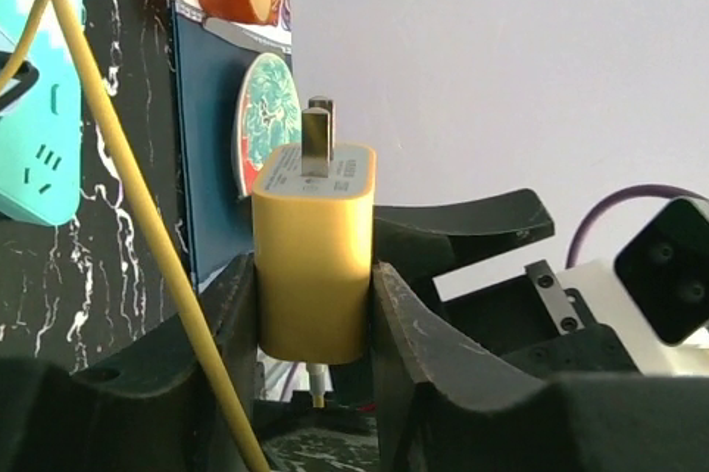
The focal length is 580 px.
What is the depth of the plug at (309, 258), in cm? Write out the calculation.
True size ≈ 6.1 cm
Edges: (305, 361), (317, 98)
Size in pixels = √((317 − 305)² + (361 − 98)²) = 263 px
Distance = focal length × true size / size in pixels = 580 × 6.1 / 263 = 13.5 cm
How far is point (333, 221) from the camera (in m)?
0.120
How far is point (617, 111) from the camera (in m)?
0.725
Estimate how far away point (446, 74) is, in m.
0.770
